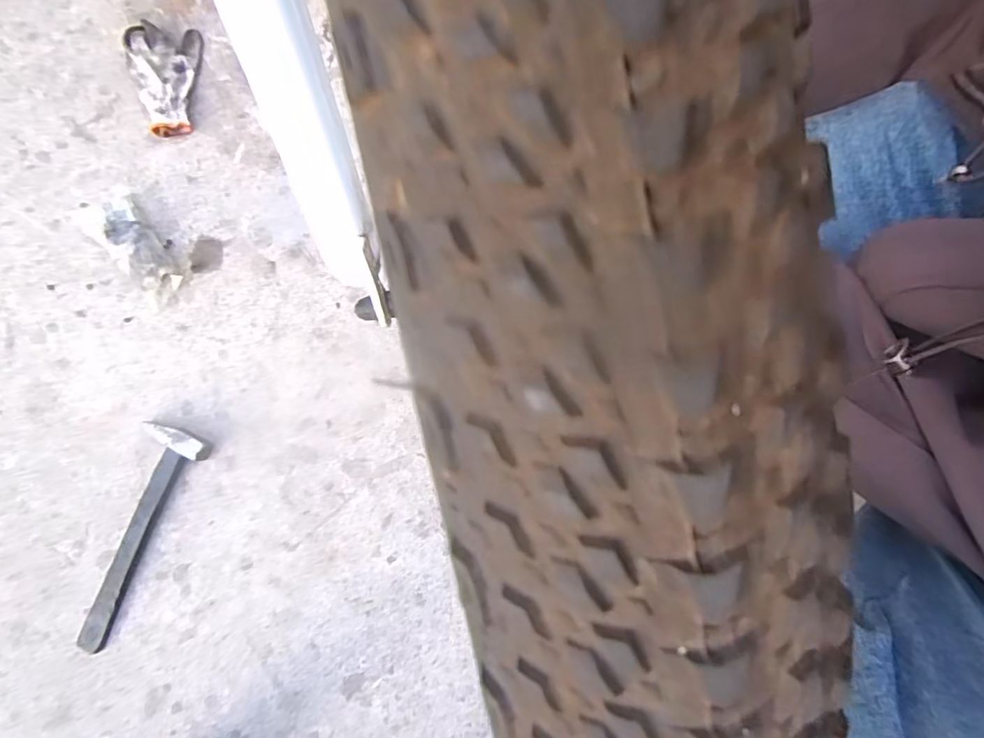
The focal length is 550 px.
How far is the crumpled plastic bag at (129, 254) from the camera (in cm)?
70.5
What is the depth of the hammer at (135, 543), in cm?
64.6
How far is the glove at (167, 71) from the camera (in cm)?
74.2
